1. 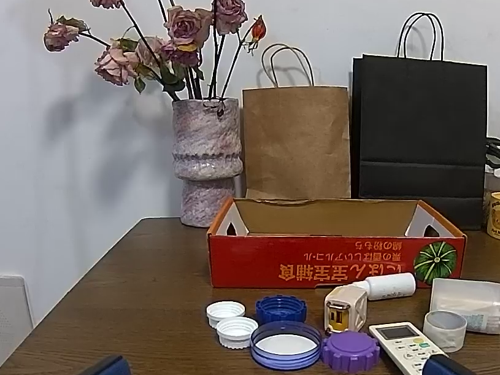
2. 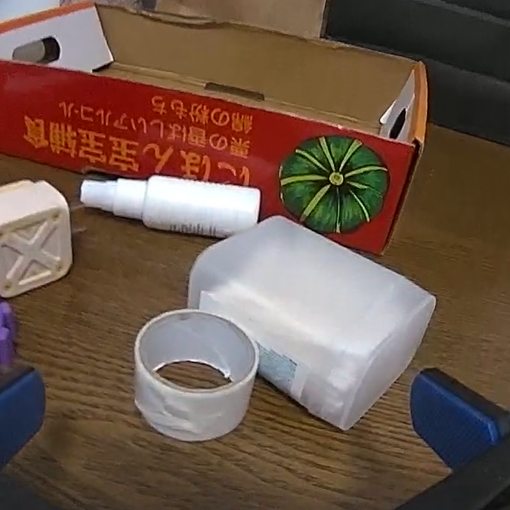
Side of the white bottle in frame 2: left.
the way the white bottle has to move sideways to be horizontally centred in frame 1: left.
